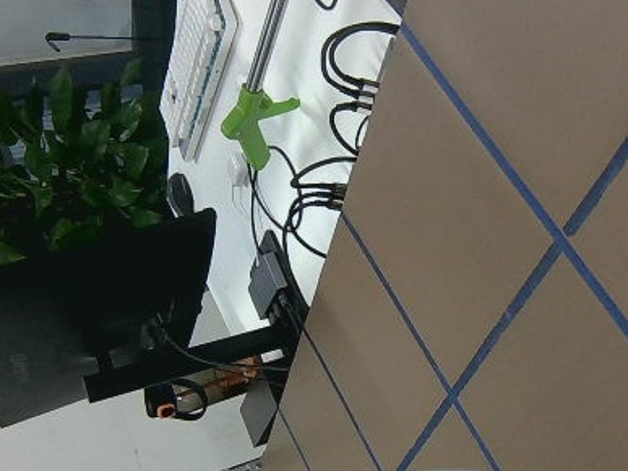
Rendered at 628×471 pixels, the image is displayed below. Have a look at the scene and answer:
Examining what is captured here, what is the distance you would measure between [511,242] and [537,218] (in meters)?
0.039

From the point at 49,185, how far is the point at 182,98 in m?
1.702

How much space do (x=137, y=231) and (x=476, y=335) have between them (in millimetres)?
489

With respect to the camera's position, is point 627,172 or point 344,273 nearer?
point 627,172

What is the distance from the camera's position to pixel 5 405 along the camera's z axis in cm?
118.0

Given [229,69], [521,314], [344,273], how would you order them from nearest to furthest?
[521,314]
[344,273]
[229,69]

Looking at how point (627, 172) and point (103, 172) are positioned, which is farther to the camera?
point (103, 172)

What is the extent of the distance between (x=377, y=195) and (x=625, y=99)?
1.080 feet

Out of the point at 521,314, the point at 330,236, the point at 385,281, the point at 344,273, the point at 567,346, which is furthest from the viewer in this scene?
the point at 330,236

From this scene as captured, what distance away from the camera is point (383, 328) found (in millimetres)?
799

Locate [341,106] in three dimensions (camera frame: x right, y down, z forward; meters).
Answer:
(0.030, -0.135, 0.805)

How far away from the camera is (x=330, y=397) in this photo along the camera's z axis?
3.233 feet

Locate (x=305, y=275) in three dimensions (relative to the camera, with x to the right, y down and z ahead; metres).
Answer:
(-0.012, 0.060, 1.134)

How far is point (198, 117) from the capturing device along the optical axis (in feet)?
4.472

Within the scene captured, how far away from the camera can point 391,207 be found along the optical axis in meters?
0.724

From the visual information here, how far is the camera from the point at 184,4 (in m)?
1.266

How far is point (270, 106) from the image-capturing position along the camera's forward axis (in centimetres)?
98.2

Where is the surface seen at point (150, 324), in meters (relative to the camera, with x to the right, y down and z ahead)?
(-0.242, 0.133, 1.149)

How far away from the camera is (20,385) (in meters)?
1.141

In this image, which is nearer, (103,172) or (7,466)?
(7,466)

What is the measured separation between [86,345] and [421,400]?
561 millimetres

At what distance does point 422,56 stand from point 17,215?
2.607 metres

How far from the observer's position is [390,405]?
2.727 feet
